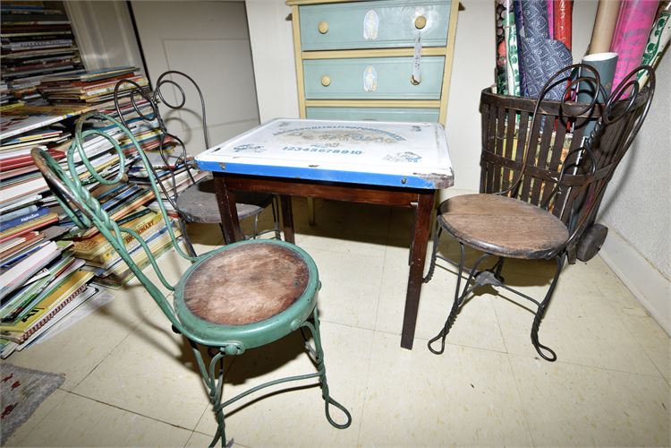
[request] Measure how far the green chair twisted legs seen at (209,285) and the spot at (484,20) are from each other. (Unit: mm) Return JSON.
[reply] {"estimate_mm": 1136}
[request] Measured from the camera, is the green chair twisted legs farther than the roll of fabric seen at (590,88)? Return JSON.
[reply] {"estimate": false}
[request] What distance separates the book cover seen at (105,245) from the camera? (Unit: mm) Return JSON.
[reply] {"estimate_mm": 1063}
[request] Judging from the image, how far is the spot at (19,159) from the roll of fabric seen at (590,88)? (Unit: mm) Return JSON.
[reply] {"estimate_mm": 1333}
